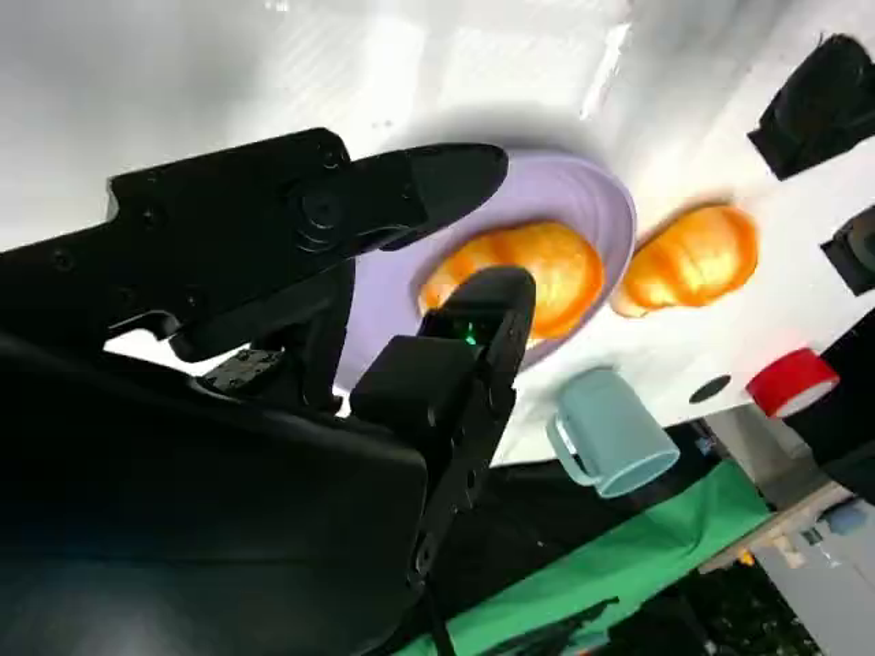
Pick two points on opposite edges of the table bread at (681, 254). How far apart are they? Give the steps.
Actual span ~ 6.2 cm
Edges: (675, 215), (691, 307)
Apparent span = sqrt((691 - 675)**2 + (307 - 215)**2) = 93 px
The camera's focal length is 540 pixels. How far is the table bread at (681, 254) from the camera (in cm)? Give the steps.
Depth = focal length * actual span / apparent span = 540 * 6.2 / 93 = 36.0 cm
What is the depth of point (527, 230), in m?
0.283
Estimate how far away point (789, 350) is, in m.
0.649
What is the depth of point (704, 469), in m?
1.072
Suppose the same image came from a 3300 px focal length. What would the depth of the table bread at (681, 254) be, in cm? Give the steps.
Depth = focal length * actual span / apparent span = 3300 * 6.2 / 93 = 220.0 cm
